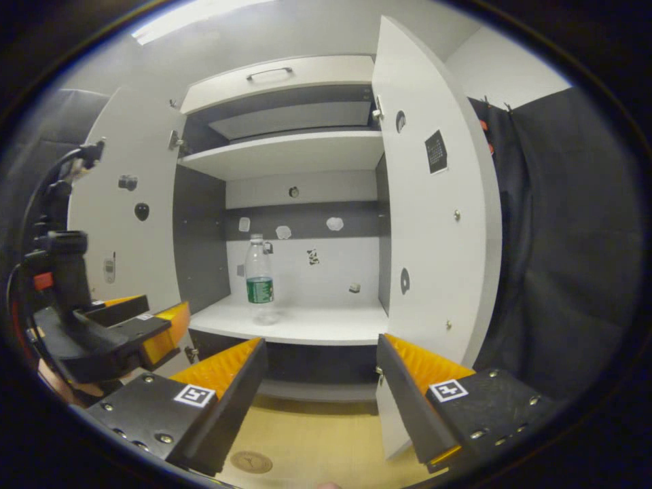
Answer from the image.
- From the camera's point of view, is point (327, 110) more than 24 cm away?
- yes
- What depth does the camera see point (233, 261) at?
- 65 cm
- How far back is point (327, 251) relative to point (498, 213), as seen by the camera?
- 52 cm
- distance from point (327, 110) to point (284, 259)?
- 52 cm
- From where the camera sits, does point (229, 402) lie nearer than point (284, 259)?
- yes
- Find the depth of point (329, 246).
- 63 cm
